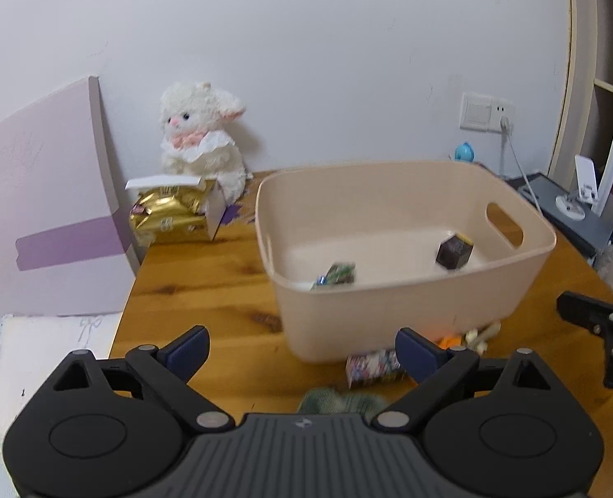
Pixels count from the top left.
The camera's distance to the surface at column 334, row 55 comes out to 51.7 centimetres.
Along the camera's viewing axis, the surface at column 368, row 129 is 62.4 centimetres out.
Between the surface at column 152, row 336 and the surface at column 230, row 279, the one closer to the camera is the surface at column 152, row 336.
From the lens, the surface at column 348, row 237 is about 42.7 centimetres away.
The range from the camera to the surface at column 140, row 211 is 43.7 centimetres.
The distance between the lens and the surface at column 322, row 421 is 5.9 centimetres.
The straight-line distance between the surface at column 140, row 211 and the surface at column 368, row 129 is 48.2 centimetres.
